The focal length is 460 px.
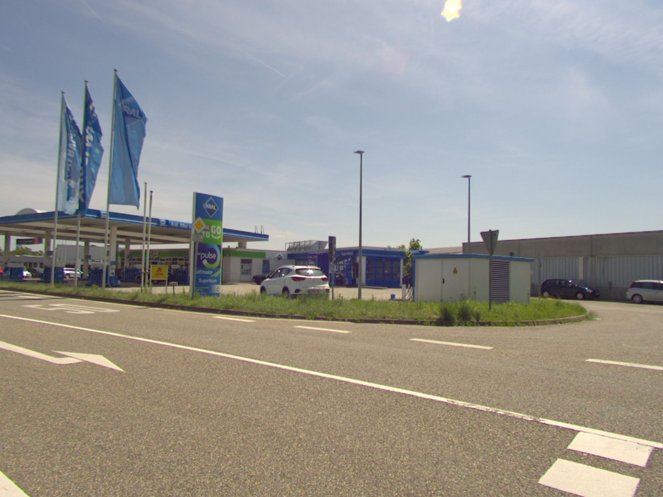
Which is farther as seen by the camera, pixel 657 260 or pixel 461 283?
pixel 657 260

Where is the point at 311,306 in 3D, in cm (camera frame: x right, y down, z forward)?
(-59, 169, 1385)

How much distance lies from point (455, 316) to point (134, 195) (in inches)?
606

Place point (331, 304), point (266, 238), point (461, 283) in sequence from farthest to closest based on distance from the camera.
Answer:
1. point (266, 238)
2. point (461, 283)
3. point (331, 304)

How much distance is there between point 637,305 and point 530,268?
53.4 ft

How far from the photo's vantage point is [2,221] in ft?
129

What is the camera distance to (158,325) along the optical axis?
11.0 meters

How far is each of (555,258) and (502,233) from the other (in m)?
26.7

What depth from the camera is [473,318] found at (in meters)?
12.7

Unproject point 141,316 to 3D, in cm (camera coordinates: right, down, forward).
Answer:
(-543, 188, 1306)

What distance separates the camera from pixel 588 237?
35120 millimetres

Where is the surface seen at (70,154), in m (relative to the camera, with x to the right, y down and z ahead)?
(-13.35, -4.67, 23.28)

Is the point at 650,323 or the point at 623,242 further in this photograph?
the point at 623,242

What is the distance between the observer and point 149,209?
18983 millimetres

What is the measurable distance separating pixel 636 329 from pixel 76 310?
16.8 metres

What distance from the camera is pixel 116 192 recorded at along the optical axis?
20.6 meters

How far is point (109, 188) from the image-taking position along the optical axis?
20511 millimetres

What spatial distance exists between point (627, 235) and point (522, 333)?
88.7ft

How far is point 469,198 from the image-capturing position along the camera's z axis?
2328cm

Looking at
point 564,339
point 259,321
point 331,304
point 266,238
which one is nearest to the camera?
point 564,339

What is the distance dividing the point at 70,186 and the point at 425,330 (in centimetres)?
1993

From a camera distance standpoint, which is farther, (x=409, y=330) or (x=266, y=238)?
(x=266, y=238)

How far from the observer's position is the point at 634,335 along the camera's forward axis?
11.9 metres
